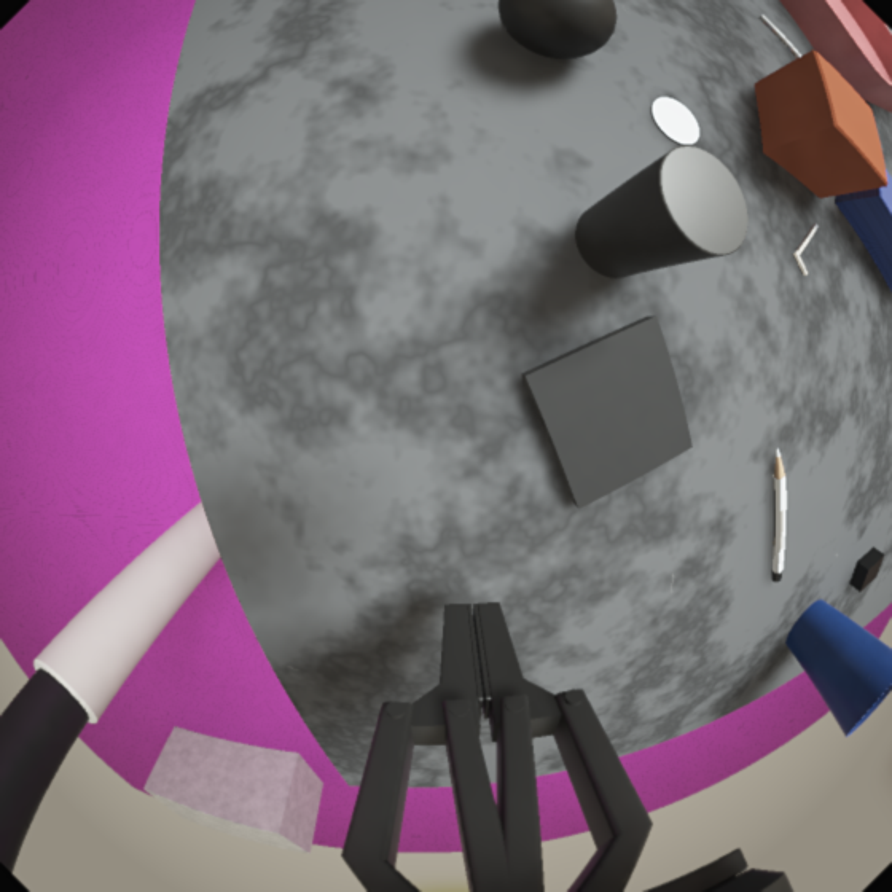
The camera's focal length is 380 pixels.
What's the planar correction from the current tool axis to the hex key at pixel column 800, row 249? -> To aim the arm at the hex key at pixel column 800, row 249, jog it 0.162 m to the right and 0.148 m up.
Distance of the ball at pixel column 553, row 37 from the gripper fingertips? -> From the end effector fingertips to the ball at pixel column 553, row 37 it is 0.200 m.
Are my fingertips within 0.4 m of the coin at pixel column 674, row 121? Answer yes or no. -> Yes.
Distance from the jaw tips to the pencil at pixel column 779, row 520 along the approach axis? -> Moving straight along its axis, the tool tip reaches the level of the pencil at pixel column 779, row 520 after 0.025 m.
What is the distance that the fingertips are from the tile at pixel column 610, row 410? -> The tile at pixel column 610, row 410 lies roughly 0.085 m from the fingertips.
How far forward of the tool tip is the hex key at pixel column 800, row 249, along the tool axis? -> Depth-wise, along the approach, the hex key at pixel column 800, row 249 lies in front of the fingers by 0.029 m.
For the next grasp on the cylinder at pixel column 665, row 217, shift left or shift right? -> With the gripper as reference, the cylinder at pixel column 665, row 217 sits to the right.
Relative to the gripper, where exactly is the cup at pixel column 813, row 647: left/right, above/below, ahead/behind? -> The hand-frame displacement from the fingertips to the cup at pixel column 813, row 647 is 0.262 m to the right, 0.098 m down and 0.001 m forward.
